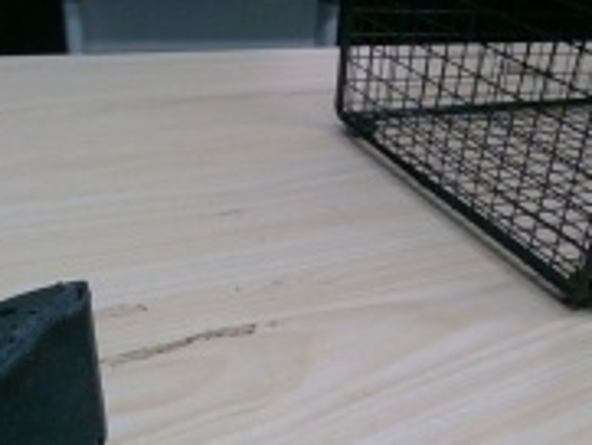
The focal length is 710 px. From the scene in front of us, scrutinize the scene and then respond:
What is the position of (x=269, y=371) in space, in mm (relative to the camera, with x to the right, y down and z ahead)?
(-8, 47, 223)

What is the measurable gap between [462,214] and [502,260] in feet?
0.138

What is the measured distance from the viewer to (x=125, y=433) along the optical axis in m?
0.197

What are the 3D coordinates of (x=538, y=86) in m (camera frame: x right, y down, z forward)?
(0.189, -0.106, 0.540)

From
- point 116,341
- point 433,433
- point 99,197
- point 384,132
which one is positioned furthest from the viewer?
point 384,132

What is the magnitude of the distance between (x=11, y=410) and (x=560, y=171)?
36.2cm

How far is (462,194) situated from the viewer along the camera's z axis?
346 mm

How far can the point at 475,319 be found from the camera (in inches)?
9.98

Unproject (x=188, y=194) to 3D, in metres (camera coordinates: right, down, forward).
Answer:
(-0.048, -0.012, 0.334)

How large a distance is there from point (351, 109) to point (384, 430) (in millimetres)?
289

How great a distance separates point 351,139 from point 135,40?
1782mm

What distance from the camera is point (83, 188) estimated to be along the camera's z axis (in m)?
0.336

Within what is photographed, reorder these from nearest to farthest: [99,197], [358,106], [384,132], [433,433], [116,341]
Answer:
[433,433] < [116,341] < [99,197] < [384,132] < [358,106]

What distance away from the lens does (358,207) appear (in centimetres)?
33.1

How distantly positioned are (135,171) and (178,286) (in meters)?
0.107

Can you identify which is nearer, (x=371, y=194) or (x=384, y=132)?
(x=371, y=194)

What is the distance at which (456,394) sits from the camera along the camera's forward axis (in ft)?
0.704

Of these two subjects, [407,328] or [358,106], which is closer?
[407,328]

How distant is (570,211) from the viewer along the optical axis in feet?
1.115

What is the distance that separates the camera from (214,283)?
26.8 cm

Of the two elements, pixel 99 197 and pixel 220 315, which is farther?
pixel 99 197

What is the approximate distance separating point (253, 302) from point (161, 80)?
10.85 inches

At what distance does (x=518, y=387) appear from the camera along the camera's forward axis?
0.717 ft
